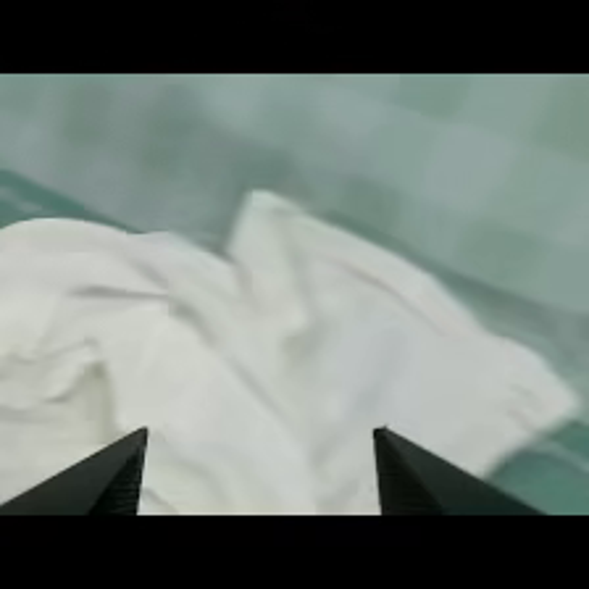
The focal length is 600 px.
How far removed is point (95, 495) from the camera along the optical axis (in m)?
0.147

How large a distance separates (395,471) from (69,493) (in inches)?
3.56

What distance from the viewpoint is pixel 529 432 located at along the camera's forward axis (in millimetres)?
323

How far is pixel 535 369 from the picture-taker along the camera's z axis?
0.320 m

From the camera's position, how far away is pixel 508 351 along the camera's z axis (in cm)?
32.5

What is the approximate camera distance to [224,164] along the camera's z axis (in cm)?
39.7

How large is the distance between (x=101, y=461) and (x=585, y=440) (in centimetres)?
26.1

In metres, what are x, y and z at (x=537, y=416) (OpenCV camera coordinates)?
(0.150, 0.048, 0.321)

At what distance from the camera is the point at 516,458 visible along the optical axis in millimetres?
328

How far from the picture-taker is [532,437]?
1.060 feet

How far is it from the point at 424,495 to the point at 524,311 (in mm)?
196

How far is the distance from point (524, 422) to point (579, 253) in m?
0.092

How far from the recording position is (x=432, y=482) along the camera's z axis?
0.496 ft

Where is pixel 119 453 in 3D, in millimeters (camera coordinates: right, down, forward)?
(-38, 36, 170)

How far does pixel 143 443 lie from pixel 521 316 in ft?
0.733

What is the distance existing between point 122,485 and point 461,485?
89mm

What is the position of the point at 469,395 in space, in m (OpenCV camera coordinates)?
(0.118, 0.038, 0.334)

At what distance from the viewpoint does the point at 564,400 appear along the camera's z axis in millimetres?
315
